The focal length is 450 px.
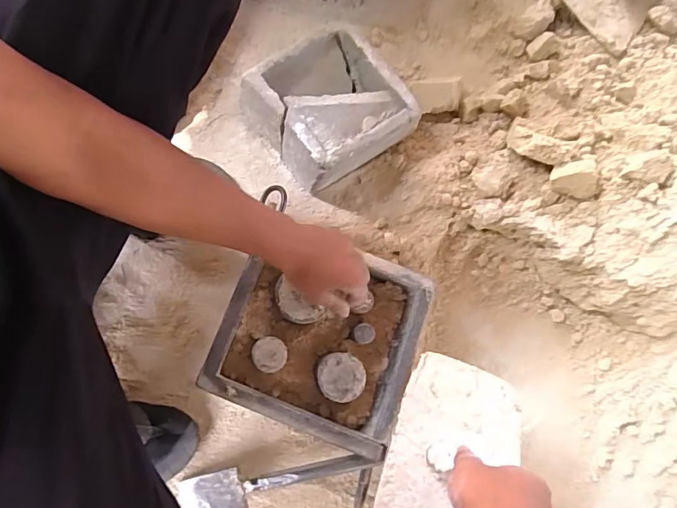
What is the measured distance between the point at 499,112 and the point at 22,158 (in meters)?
0.749

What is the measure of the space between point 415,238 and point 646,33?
0.573 m

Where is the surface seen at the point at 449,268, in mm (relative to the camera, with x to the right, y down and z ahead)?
(169, 22, 756)

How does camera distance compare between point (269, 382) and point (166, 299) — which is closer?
point (269, 382)

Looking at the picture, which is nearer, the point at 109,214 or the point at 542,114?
the point at 109,214

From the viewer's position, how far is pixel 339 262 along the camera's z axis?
482 mm

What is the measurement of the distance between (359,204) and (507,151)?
0.252 meters

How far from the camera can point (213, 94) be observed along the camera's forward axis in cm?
75.3

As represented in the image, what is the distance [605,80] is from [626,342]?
40.3 cm

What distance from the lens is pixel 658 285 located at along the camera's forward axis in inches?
27.07

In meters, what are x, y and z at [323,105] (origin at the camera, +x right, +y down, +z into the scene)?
(-0.027, -0.221, 0.682)

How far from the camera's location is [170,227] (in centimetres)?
35.8

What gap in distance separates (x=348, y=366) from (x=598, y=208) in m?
0.426

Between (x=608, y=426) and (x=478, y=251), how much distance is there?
1.043 ft

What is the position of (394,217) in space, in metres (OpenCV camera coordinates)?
(0.084, -0.058, 0.753)

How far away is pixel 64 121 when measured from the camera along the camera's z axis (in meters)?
0.260

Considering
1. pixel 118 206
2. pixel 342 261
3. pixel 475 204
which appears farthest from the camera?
pixel 475 204

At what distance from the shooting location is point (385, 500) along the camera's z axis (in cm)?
42.2

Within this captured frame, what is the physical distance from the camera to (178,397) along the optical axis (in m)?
0.641

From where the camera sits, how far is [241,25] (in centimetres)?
80.2

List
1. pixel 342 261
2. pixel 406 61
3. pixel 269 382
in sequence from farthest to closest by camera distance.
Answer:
pixel 406 61, pixel 269 382, pixel 342 261

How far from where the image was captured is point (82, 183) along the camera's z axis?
291 mm

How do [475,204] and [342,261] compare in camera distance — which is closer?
[342,261]
